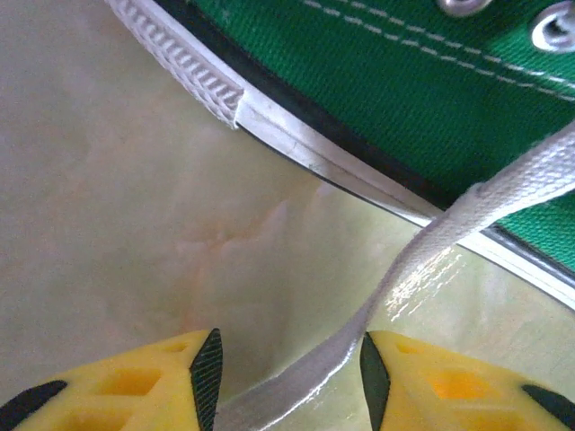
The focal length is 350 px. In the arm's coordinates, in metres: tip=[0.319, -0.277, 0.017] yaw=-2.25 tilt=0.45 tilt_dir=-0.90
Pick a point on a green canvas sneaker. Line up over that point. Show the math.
Green canvas sneaker: at (404, 101)
Where the gripper would land: (290, 322)
Gap right in the image ≈ 0.018 m
Gap up in the image ≈ 0.053 m
Image right, in the arm's axes = (cos(yaw), sin(yaw)) = (cos(-2.25), sin(-2.25)) = (-0.628, -0.778)
Image up, in the arm's axes = (-sin(yaw), cos(yaw)) = (0.778, -0.628)
Move = gap right × image right + gap up × image up = 0.018 × (-0.628, -0.778) + 0.053 × (0.778, -0.628) = (0.030, -0.047) m
Goal = tip + move = (0.319, -0.277) + (0.030, -0.047) = (0.349, -0.324) m
Length of the move = √(0.030² + (-0.047)²) = 0.056 m
Lined up before the move (within 0.02 m)? 0.056 ≥ 0.02, so no
